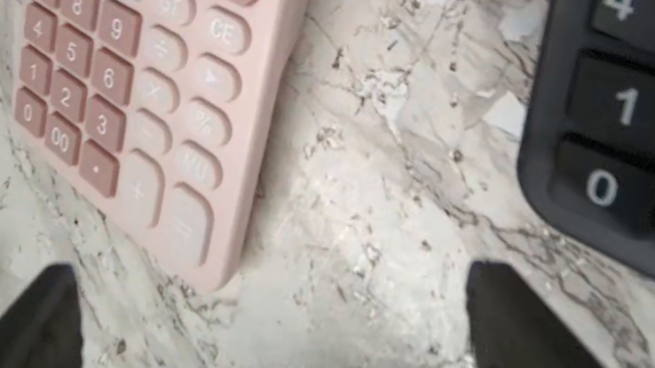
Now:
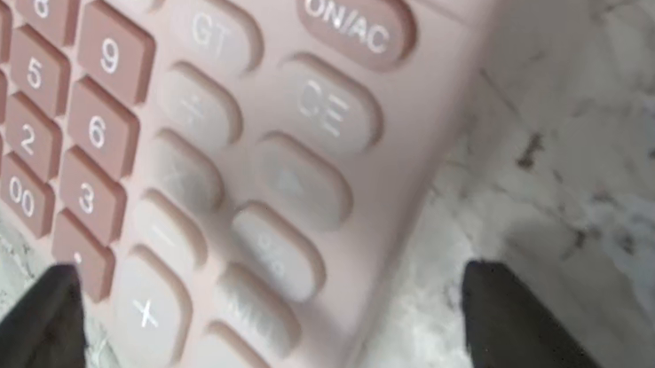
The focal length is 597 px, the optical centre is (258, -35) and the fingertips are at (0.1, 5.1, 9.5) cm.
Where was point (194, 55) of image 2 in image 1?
[162, 18]
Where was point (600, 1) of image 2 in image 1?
out of view
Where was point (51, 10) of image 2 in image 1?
[83, 9]
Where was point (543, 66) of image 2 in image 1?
[340, 11]
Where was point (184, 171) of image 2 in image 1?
[158, 88]
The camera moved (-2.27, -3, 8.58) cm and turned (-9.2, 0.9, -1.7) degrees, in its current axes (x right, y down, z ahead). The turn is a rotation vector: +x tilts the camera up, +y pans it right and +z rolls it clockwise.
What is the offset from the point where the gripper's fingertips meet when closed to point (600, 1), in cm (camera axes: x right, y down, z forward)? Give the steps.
Same point in image 1: out of view, so can't triangulate
Depth ≈ 8.9 cm
Right of the camera = (x − centre x) × depth / focal length = (600 − 258) × 8.9 / 597 = 5.1 cm
Down from the camera = (y − centre y) × depth / focal length = (1 − (-35)) × 8.9 / 597 = 0.5 cm
From the fingertips = (right, down, depth) − fingertips = (5.1, 0.5, 8.9) − (0.1, 5.1, 9.5) = (5.0, -4.6, -0.6) cm
Between the fingers? no
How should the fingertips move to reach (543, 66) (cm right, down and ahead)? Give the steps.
Same point in image 1: (340, 11)
Lens distortion: small
Corrected for the turn = (340, 11) rotated by (9.2, -0.9, 1.7) degrees = (330, -83)
Parallax in x = 330 − 543 = -213 px
Pixels from centre = 330 − 258 = 72 px
Depth = (focal length × move right − pixels from centre × move ahead) / parallax = (597 × (-2.27) − 72 × 8.58) / (-213) = (-1355.19 − 617.76) / (-213) = -1972.95 / (-213) = 9.3 cm
Right of the camera = (x − centre x) × depth / focal length = (543 − 258) × 9.3 / 597 = 4.4 cm
Down from the camera = (y − centre y) × depth / focal length = (66 − (-35)) × 9.3 / 597 = 1.6 cm
From the fingertips = (right, down, depth) − fingertips = (4.4, 1.6, 9.3) − (0.1, 5.1, 9.5) = (4.3, -3.5, -0.2) cm
Between the fingers? no
